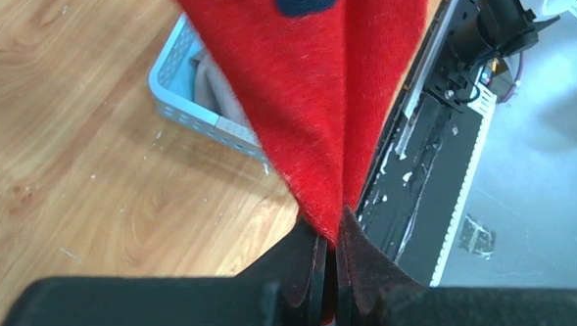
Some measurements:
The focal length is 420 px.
- lens-to-pixel (194, 252) distance: 0.419 m
- proximity winner pixel (222, 238) vs pixel (287, 100): pixel (287, 100)
- range to pixel (177, 116): 0.416 m
- far object pixel (32, 245) vs pixel (287, 167): pixel (32, 245)
- pixel (126, 120) camera distance: 0.428 m
